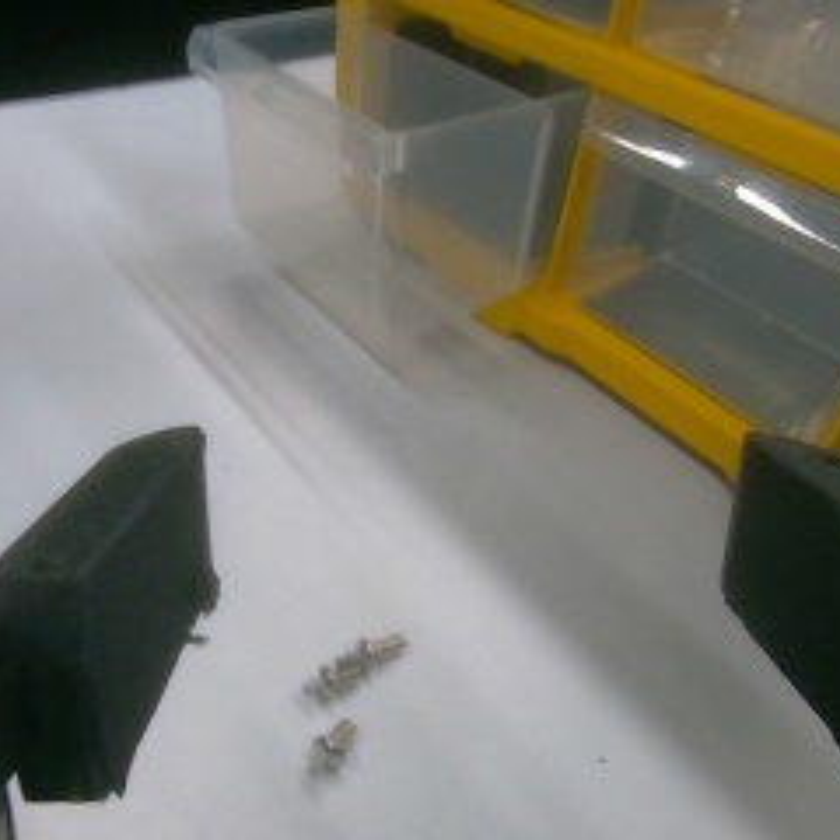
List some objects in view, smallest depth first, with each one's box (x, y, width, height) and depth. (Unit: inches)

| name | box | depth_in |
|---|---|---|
| small silver screw | [308, 718, 49, 59] | 7.3 |
| small silver screw | [304, 662, 64, 38] | 7.8 |
| small silver screw | [350, 634, 56, 31] | 8.2 |
| clear plastic drawer | [189, 10, 364, 358] | 8.8 |

